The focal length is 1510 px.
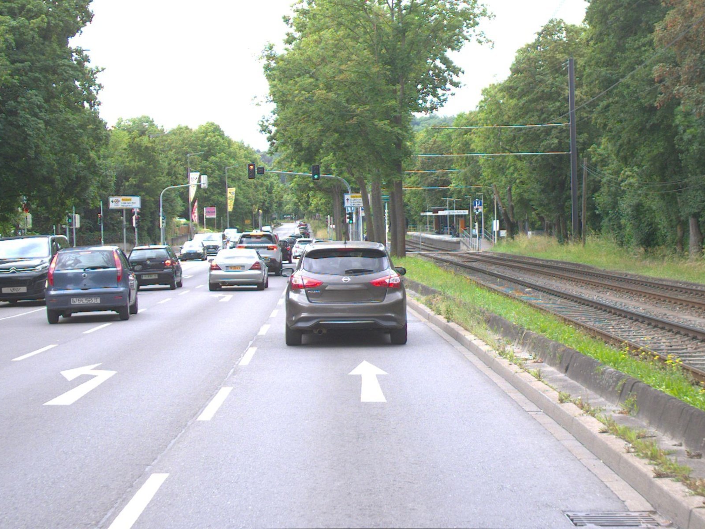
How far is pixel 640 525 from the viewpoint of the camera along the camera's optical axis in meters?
8.30

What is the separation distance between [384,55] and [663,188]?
13.3 meters

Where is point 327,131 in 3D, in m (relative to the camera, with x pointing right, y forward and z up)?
(-1.05, 63.64, 5.56)

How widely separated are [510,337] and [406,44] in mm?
44438

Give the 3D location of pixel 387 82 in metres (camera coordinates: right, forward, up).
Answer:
(1.48, 64.41, 7.72)

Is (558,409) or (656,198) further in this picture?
(656,198)

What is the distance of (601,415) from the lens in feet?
39.1

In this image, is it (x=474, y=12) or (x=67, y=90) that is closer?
(x=67, y=90)

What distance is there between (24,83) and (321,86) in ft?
48.5

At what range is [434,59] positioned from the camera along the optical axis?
6576cm

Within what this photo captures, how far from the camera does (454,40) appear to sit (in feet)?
230

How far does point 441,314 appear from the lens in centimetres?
2931

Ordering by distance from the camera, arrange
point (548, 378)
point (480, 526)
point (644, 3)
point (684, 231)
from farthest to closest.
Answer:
point (684, 231) → point (644, 3) → point (548, 378) → point (480, 526)

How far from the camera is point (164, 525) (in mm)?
8226

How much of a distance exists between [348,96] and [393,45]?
3.02 m

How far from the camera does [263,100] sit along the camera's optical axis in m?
64.2

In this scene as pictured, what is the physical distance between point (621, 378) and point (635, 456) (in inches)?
122

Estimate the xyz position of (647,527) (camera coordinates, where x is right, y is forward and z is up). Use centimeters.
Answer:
(163, 831, -144)

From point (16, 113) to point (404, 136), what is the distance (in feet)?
54.5

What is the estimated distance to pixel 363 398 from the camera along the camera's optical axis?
14.7 meters

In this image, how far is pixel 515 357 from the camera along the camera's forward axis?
58.8ft

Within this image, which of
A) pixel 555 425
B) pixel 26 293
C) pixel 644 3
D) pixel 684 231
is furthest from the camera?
pixel 684 231
